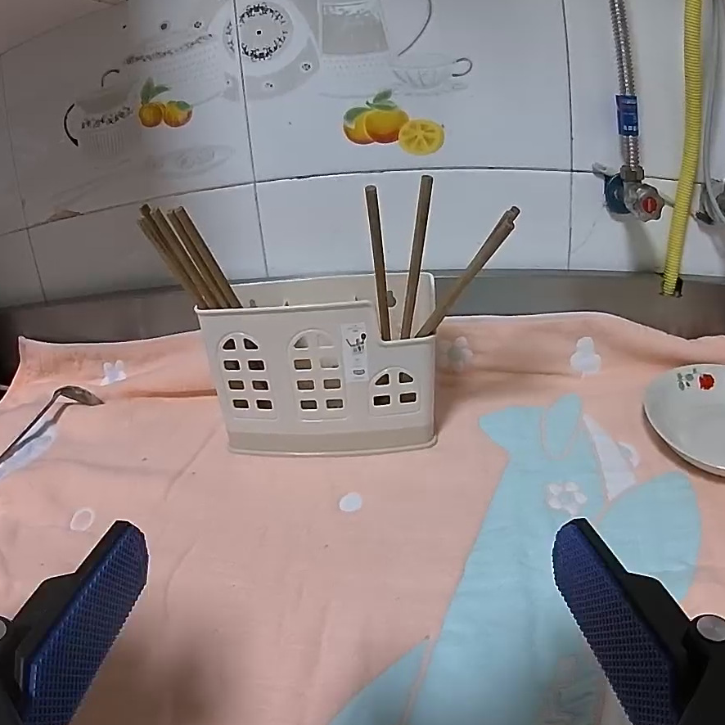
Query: Moving the metal ladle horizontally to reach the cream plastic utensil holder at pixel (x=304, y=371): right or left?
Result: right
Query: Does the width of the cream plastic utensil holder at pixel (x=304, y=371) exceed 0.1 metres? (Y/N)
Result: Y
